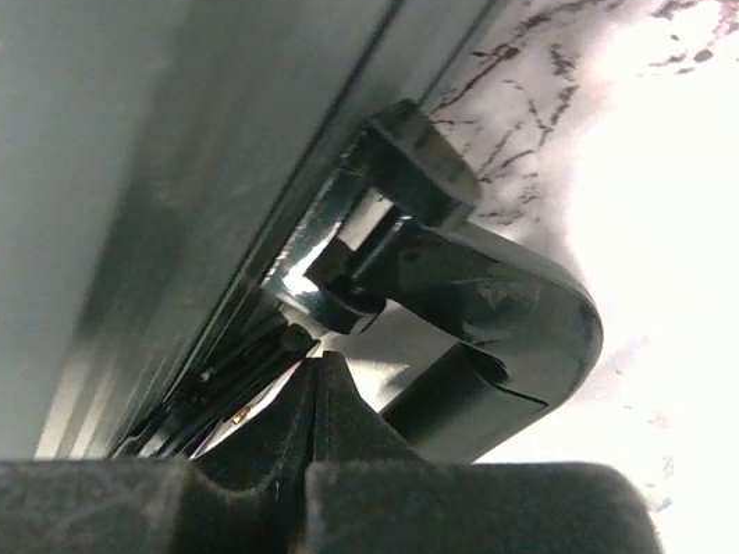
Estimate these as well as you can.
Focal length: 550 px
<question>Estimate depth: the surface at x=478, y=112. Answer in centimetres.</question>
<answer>11.2</answer>
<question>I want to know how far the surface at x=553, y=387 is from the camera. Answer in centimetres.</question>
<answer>11.0</answer>
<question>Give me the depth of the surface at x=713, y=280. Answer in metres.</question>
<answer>0.105</answer>
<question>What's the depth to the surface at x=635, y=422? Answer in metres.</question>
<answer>0.123</answer>
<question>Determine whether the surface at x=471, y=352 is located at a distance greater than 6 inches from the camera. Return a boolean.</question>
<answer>false</answer>
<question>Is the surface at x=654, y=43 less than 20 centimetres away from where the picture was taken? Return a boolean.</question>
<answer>true</answer>
